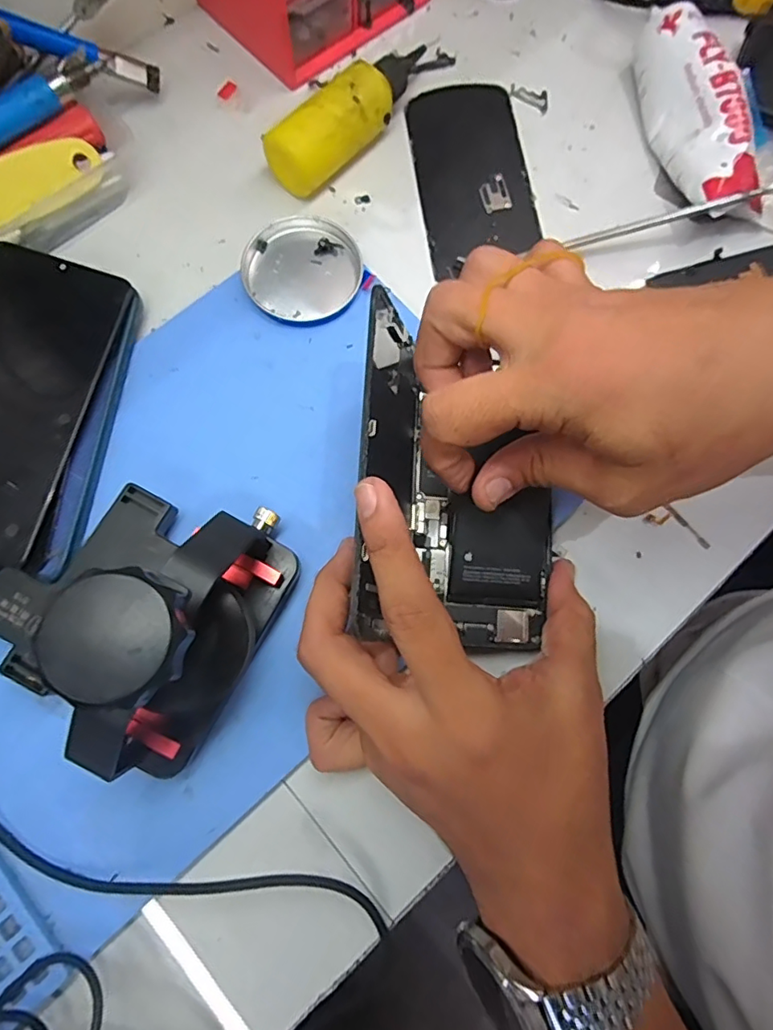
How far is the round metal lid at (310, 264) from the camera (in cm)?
30.7
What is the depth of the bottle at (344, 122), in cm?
32.3
